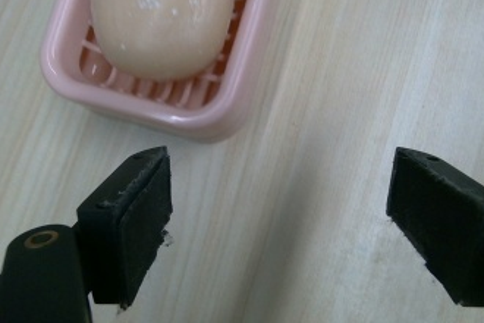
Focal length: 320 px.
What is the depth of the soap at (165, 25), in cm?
12.3
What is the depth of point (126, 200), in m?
0.070
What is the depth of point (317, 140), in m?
0.150
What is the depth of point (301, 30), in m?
0.156
